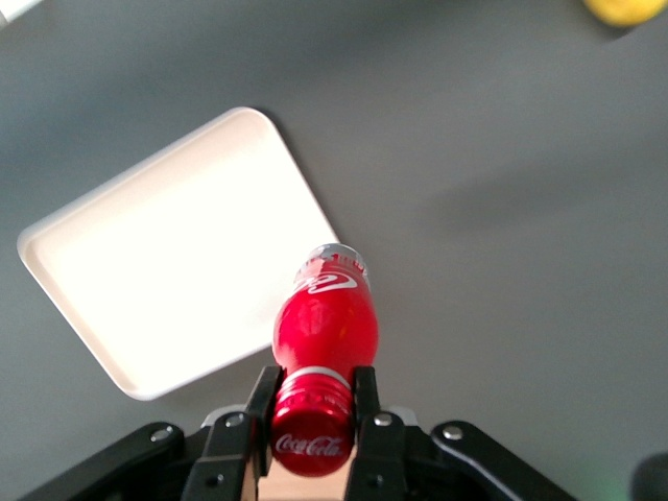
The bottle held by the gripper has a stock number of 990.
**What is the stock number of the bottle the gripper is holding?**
990

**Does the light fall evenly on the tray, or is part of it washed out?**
Much of it is washed out

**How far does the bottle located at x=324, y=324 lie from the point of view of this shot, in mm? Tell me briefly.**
163 mm from the camera.

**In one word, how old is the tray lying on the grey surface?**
Unknown

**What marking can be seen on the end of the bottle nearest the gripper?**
White Coca-Cola lettering

